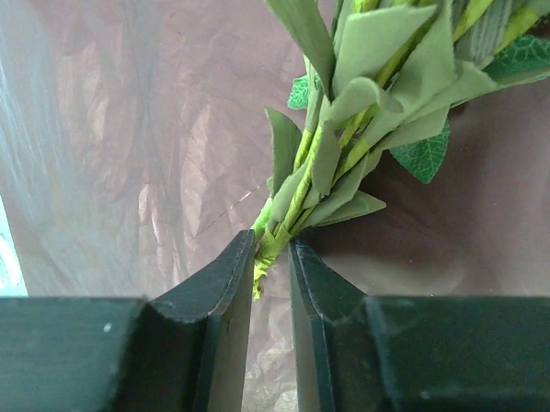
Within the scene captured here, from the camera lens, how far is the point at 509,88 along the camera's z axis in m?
0.090

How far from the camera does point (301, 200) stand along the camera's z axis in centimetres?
10.8

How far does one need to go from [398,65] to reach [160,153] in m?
0.140

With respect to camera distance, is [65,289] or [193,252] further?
[65,289]

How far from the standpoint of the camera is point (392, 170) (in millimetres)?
114

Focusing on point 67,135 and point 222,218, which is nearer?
point 222,218

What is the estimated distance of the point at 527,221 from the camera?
0.096 m

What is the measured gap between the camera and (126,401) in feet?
0.108

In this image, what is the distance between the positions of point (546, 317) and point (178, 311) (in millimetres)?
60

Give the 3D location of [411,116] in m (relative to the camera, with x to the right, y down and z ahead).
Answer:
(0.028, -0.019, 0.074)

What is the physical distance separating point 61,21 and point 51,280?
24.2cm

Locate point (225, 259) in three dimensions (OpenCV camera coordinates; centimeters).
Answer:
(-1.5, 1.7, 11.1)

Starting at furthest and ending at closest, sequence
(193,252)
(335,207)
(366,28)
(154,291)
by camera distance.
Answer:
(154,291)
(193,252)
(335,207)
(366,28)

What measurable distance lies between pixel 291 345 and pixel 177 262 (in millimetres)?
78

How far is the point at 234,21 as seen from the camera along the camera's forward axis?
0.133m

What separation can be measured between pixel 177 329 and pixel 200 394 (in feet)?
0.077

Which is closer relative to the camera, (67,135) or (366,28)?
(366,28)

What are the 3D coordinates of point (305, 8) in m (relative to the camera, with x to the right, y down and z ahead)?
(0.006, -0.038, 0.068)

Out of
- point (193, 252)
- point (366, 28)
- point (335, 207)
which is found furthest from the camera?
point (193, 252)

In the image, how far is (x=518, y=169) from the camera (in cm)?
9.4

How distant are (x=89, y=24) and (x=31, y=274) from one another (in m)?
0.302

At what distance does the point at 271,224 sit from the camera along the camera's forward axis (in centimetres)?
12.7

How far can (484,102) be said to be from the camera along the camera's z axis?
9.4cm
